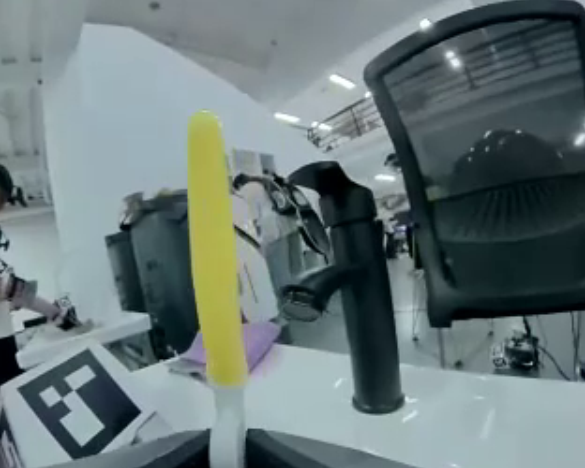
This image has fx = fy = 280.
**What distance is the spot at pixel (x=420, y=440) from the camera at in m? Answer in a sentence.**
By my estimate, the spot at pixel (x=420, y=440) is 0.162 metres from the camera.

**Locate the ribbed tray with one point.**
I'd need a view that shows the ribbed tray, and this one doesn't.

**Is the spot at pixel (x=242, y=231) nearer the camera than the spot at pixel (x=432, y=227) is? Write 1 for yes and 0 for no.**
0

